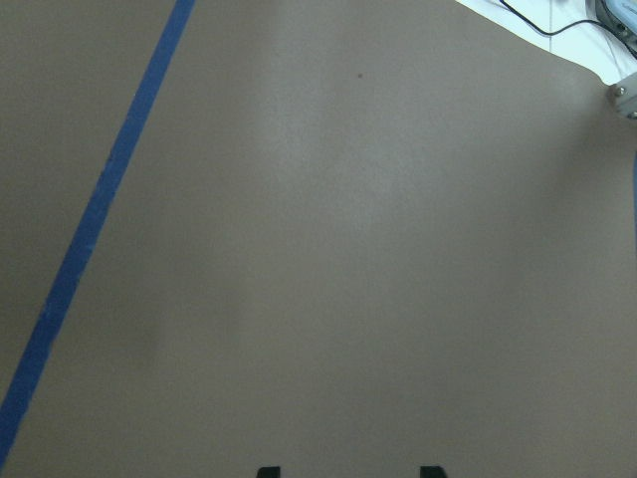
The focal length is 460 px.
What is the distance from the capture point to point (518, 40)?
39.9 cm

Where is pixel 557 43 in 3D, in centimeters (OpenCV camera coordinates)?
(31.6, -26.3, 61.1)

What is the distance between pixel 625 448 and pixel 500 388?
0.110m

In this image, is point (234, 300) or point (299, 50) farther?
point (299, 50)

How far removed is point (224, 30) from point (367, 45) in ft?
0.339

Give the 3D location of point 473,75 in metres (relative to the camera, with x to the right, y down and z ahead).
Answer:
(0.122, -0.132, 0.366)

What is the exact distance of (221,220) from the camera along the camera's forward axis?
0.254 meters

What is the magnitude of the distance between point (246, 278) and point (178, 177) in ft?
0.215

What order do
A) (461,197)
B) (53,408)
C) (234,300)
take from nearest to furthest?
1. (53,408)
2. (234,300)
3. (461,197)

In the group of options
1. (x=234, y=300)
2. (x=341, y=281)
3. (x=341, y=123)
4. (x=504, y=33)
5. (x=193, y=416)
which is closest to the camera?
(x=193, y=416)

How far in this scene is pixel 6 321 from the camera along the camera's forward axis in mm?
203

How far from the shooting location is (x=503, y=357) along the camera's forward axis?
301 mm

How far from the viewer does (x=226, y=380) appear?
0.233 m

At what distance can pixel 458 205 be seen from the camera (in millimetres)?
323

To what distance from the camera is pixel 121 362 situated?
0.217 metres

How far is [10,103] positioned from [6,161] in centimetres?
3.2

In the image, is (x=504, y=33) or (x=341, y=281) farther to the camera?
(x=504, y=33)

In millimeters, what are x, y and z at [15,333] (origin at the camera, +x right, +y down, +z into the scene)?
(-134, 40, 203)

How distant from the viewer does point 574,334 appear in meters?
0.329

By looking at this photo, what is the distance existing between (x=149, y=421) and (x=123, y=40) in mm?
204

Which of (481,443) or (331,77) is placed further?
(331,77)

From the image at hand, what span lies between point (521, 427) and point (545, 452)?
0.076 ft

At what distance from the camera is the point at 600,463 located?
30.4 centimetres
